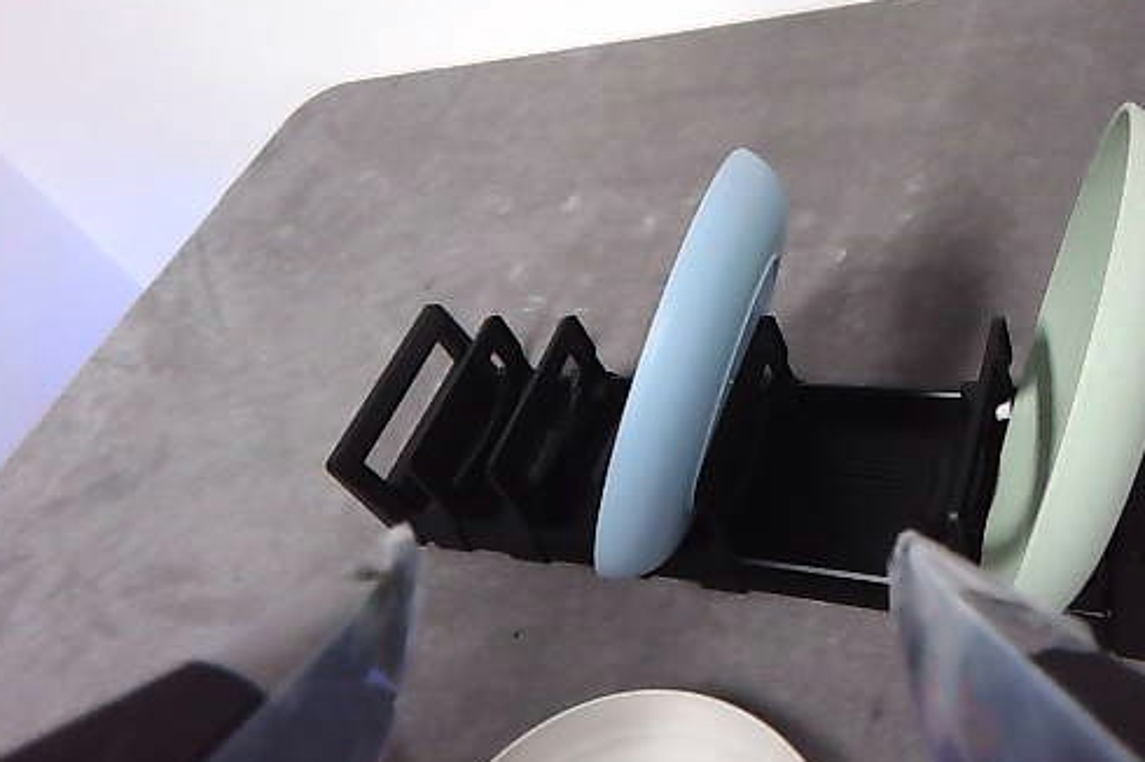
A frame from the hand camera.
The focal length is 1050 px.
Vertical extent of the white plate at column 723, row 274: 183 mm
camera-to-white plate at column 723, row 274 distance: 379 mm
